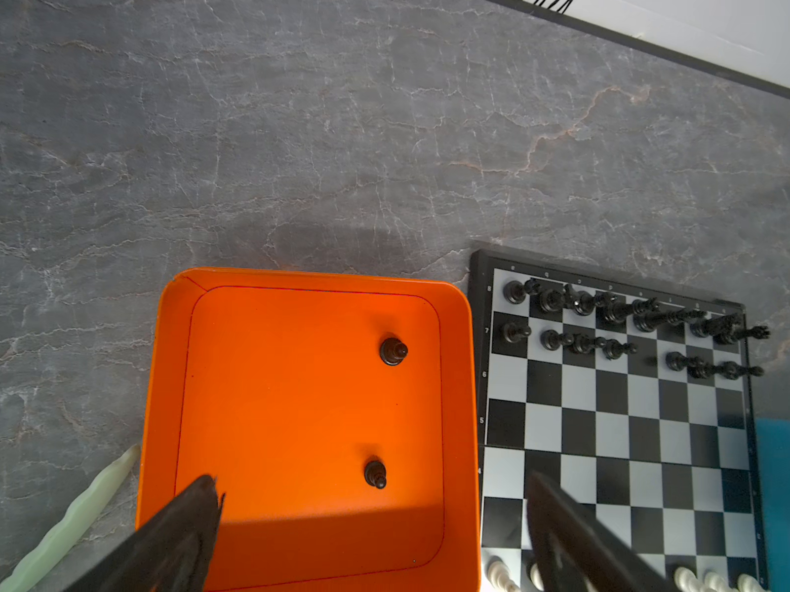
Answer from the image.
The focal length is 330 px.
How far left/right must the TCP travel to sit in line with the pale green utensil at column 36, row 564? Roughly is fine. Reply in plain English.
Answer:
Centering the tool tip on the pale green utensil at column 36, row 564 calls for a sideways translation of 17cm to the left.
How far must I push the gripper forward so the fingertips line up with the pale green utensil at column 36, row 564? Roughly is fine. Reply in plain English.
Answer:
Along where the gripper points, the separation between its tips and the pale green utensil at column 36, row 564 is 4cm.
Should the TCP slide left or right to align with the black pawn at column 517, row 329? Reply in plain English.
Answer:
With the gripper as reference, the black pawn at column 517, row 329 sits to the right.
Tool tip moves 7cm along its heading. Still short of the board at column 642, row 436 afterwards?
Answer:
yes
Quick one: is the orange tray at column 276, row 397 leftward of the tool tip?
Answer:
yes
Quick one: is the board leftward of the tool tip?
Answer:
no
What depth does the camera see the orange tray at? Roughly is fine. Reply in plain English.
Answer:
Along the camera's viewing axis, the orange tray is 23cm out.
